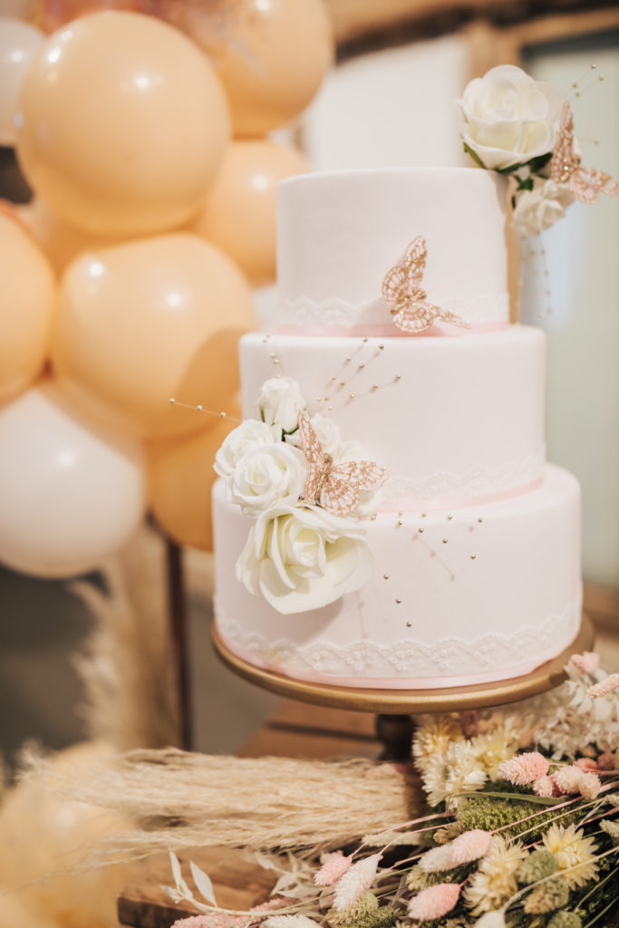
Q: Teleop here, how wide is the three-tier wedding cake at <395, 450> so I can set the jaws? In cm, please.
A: Approximately 24.6 cm.
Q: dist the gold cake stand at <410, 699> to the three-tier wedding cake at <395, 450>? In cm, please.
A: Approximately 18.5 cm.
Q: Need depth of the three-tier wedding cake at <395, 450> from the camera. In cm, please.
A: Approximately 93.8 cm.
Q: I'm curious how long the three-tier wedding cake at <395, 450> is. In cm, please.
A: Approximately 38.9 cm.
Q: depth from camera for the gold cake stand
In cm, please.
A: Approximately 92.4 cm.
